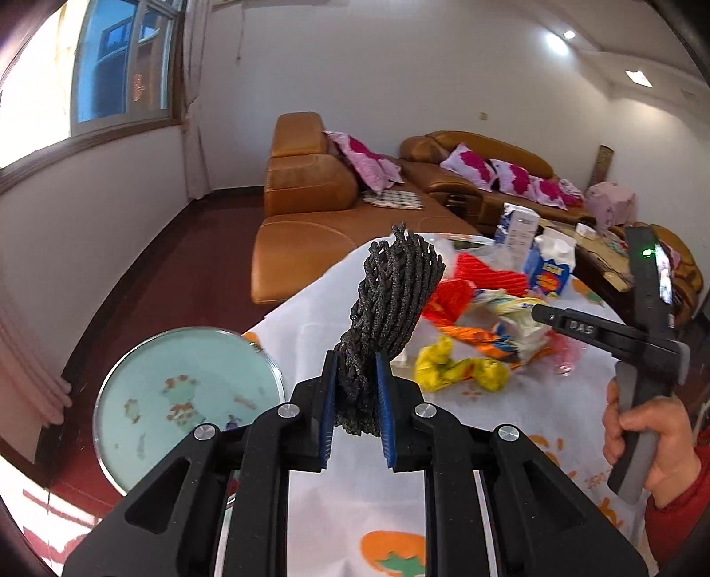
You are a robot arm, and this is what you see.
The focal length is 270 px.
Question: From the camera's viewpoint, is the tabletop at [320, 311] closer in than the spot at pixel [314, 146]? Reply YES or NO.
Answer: YES.

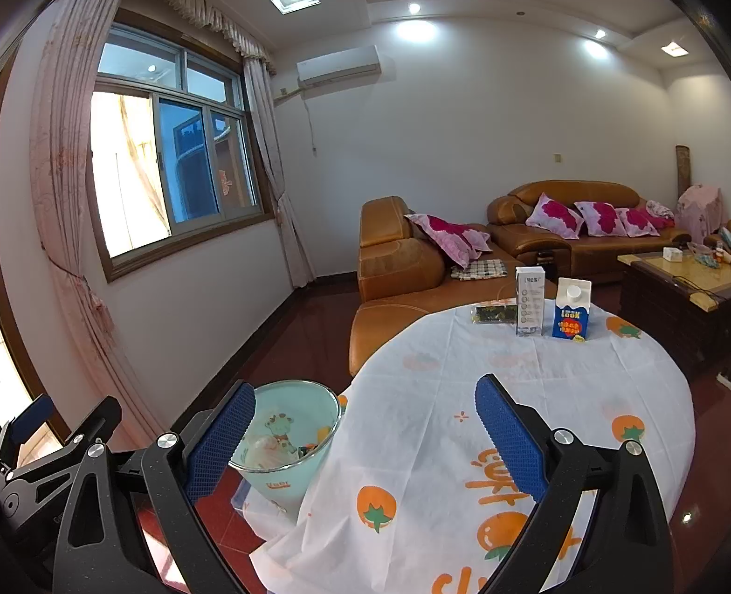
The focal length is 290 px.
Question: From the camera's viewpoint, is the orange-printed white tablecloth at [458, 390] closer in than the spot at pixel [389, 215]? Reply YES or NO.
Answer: YES.

